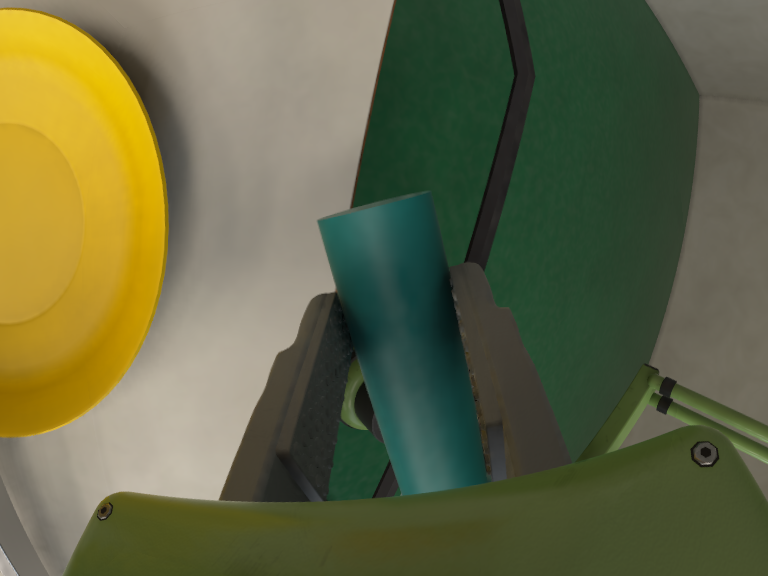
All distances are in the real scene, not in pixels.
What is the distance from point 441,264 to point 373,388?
1.95 inches

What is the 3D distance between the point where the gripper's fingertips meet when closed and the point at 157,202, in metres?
0.119

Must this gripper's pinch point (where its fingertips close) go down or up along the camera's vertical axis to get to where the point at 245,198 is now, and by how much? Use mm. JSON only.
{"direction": "up", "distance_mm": 56}

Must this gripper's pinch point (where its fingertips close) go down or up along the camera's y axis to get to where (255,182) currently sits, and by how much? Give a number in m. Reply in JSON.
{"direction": "up", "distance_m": 0.066}

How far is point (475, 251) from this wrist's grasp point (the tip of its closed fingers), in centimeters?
18.6

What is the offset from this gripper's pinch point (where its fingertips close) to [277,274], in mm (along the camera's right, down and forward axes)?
(-76, -10, 100)

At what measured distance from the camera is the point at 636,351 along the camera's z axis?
9.517ft

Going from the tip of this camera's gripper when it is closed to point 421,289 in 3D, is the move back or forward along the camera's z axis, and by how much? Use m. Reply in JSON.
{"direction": "back", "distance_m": 0.028}

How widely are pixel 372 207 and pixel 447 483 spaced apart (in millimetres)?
107

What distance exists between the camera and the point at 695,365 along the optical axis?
2837mm

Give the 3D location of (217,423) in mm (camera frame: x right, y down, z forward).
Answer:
(-121, 98, 249)

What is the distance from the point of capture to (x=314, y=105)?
0.741 ft

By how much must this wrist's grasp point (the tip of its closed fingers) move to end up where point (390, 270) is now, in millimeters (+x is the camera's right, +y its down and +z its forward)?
(-4, -6, -32)

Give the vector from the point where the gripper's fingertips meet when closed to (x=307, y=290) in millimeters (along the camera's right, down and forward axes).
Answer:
(-58, 1, 115)

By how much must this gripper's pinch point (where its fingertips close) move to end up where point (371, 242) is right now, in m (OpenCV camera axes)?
(-0.010, -0.014, -0.034)

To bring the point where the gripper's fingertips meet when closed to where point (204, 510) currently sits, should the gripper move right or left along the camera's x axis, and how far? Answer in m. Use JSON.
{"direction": "left", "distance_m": 0.034}

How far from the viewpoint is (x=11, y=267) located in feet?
0.478

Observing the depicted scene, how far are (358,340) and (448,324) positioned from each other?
0.100 ft

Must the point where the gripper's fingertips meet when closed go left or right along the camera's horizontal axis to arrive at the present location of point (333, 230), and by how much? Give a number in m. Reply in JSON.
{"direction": "left", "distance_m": 0.021}

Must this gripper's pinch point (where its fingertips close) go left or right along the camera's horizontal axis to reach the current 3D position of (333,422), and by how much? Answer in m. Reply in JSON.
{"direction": "left", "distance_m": 0.020}
